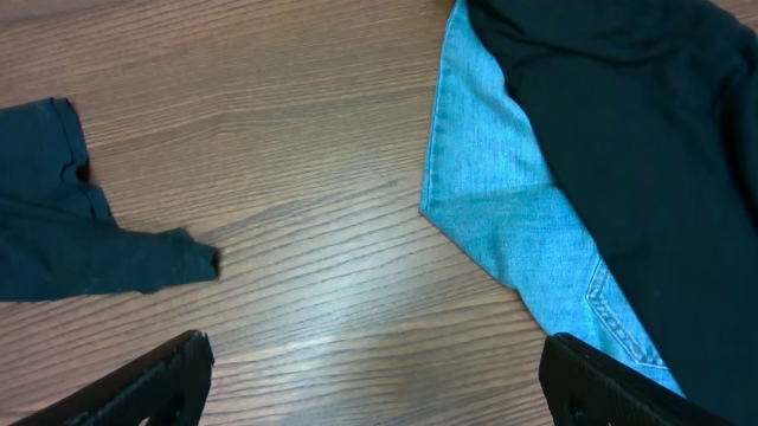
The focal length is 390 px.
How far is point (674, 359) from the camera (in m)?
0.291
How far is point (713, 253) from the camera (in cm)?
31.0
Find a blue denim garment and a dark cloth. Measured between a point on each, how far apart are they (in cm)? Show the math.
Blue denim garment: pixel (495, 205), depth ≈ 33.3 cm
Dark cloth: pixel (69, 256), depth ≈ 33.4 cm
Offset across the image ≈ 37.6 cm
Depth offset = 33.4 - 33.3 = 0.1 cm
Straight-line distance = sqrt(offset across the image^2 + depth offset^2) = sqrt(37.6^2 + 0.1^2) = 37.6 cm
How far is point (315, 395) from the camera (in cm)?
30.9
